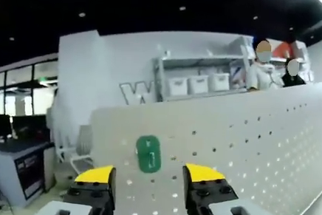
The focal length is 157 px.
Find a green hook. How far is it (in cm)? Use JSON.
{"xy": [148, 154], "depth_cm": 16.3}
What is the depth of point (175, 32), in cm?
281.6
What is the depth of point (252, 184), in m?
0.164
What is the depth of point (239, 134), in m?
0.171
